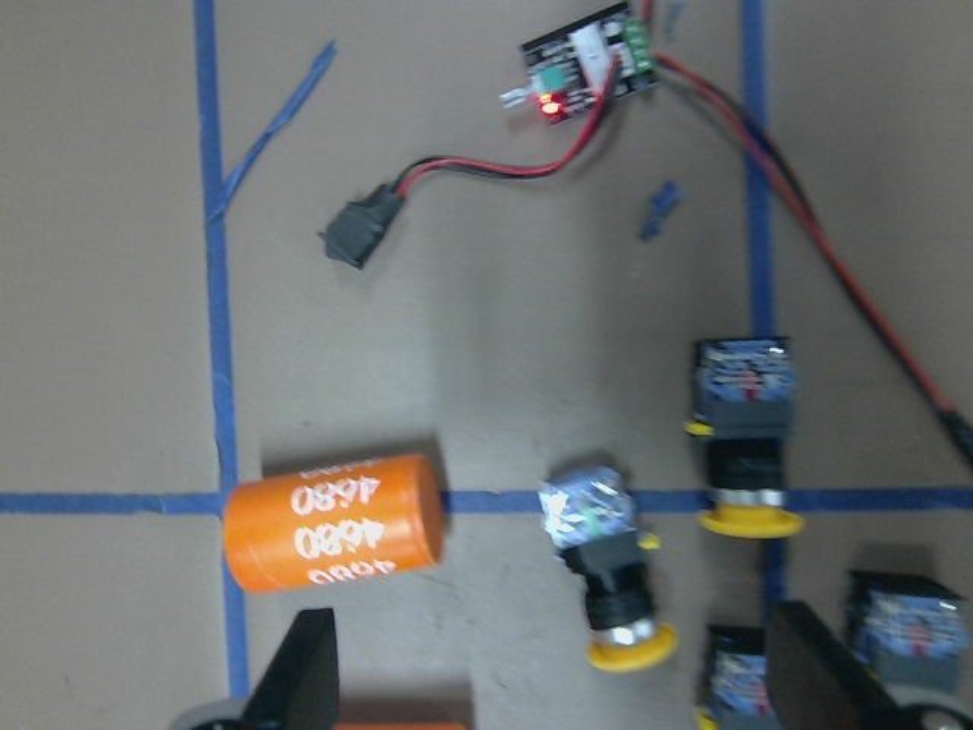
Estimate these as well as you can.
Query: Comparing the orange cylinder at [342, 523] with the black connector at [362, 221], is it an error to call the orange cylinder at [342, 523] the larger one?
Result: No.
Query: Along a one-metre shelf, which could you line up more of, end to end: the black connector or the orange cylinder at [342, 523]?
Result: The black connector.
